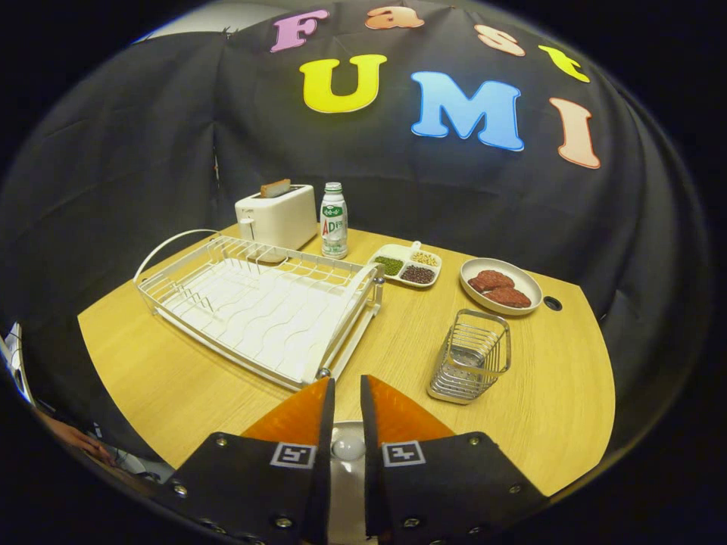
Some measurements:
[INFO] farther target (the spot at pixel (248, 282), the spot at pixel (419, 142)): spot at pixel (419, 142)
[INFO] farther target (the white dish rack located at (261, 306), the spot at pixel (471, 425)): white dish rack located at (261, 306)
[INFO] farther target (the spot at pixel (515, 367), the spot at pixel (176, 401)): spot at pixel (515, 367)
